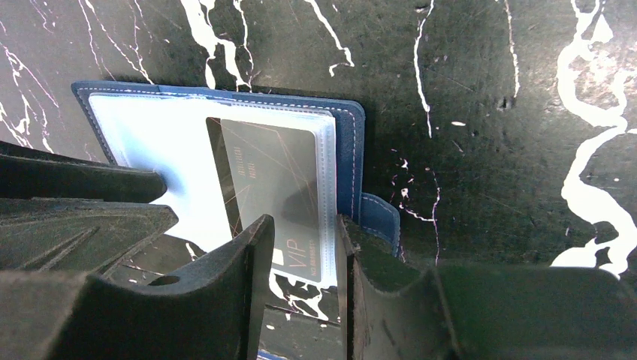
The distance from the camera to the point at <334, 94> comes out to 12.7cm.
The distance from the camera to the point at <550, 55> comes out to 9.5cm.
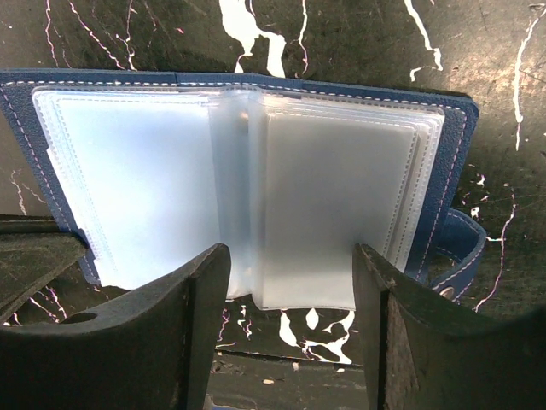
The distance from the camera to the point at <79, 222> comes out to 16.5cm.
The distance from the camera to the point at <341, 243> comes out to 14.9cm.
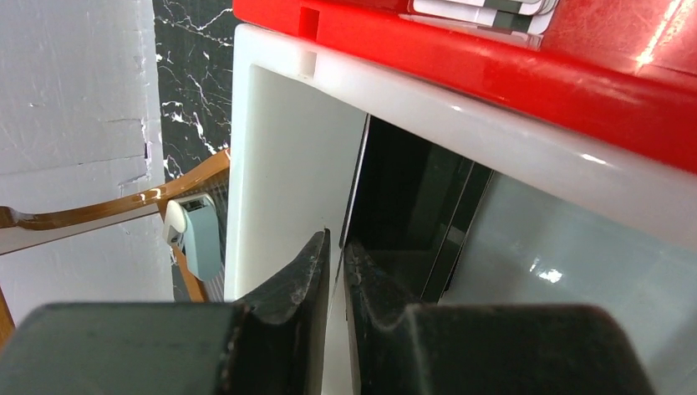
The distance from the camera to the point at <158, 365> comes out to 3.0cm.
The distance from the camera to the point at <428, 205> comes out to 15.8cm.
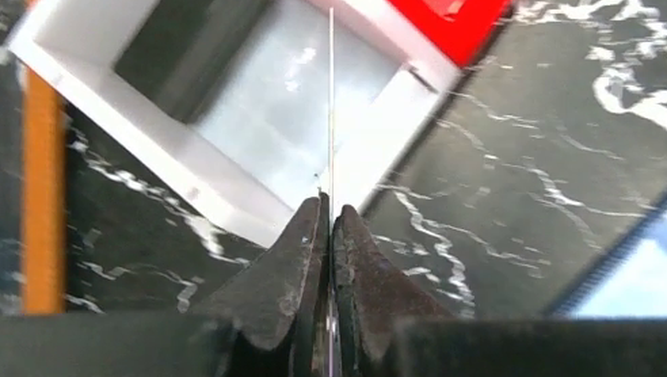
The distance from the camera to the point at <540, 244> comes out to 29.8cm.
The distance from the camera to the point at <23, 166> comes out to 36.1cm.
